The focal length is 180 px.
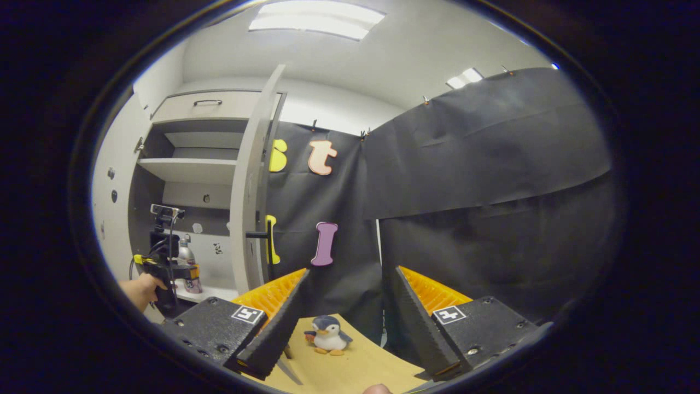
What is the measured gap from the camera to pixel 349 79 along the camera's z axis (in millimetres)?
1411

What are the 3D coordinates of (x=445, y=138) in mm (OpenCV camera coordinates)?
(438, -332, 691)

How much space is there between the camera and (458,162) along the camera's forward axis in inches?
24.81

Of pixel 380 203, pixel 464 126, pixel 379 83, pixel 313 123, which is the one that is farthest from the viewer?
pixel 379 83

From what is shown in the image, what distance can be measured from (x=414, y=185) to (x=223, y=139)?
0.866 metres

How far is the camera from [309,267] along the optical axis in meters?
0.914

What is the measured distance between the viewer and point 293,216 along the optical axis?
928 millimetres

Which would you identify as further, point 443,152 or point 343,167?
point 343,167

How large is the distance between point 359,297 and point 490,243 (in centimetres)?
86.5

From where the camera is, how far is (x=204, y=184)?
1.581 feet

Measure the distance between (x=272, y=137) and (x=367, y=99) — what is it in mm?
1555

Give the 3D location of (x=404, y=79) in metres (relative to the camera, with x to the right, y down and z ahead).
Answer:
(0.559, -1.479, 1.392)

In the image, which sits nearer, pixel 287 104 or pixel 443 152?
pixel 443 152

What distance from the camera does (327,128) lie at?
1.187 metres

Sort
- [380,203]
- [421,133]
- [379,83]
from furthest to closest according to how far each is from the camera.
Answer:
[379,83]
[380,203]
[421,133]

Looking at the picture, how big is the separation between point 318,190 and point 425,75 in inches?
69.84

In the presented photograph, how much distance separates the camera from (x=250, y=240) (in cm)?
24.2

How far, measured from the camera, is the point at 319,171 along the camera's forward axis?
3.434 ft

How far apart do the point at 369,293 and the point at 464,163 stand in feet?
3.348

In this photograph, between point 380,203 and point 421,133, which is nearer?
point 421,133

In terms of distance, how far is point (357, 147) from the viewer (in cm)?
121.3

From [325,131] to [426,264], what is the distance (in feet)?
3.775

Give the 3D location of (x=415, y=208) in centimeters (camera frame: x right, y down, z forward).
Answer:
(29.6, 4.4, 78.4)
